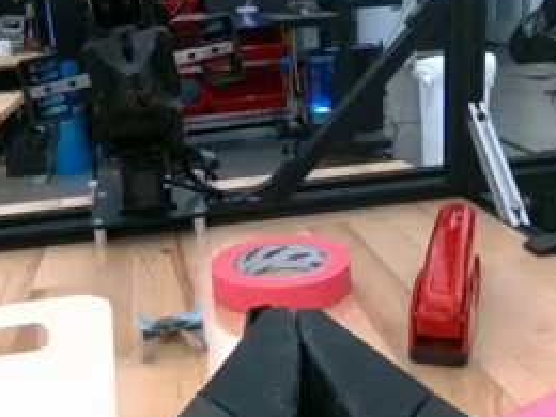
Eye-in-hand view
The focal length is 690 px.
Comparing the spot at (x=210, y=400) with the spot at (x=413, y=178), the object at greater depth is the spot at (x=413, y=178).
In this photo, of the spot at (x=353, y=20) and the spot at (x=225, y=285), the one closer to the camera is the spot at (x=225, y=285).
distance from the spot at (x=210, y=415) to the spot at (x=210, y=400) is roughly 0.4 cm
